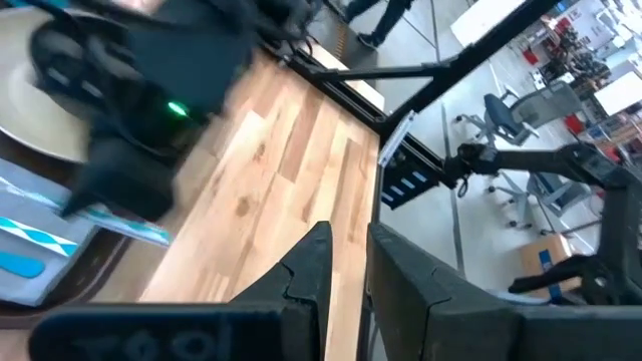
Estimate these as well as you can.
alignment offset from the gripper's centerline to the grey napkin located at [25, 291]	left: 28.9 centimetres; down: 14.3 centimetres
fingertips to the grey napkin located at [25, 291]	35.6 centimetres
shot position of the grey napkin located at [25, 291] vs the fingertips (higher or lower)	lower
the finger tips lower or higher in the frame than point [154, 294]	higher
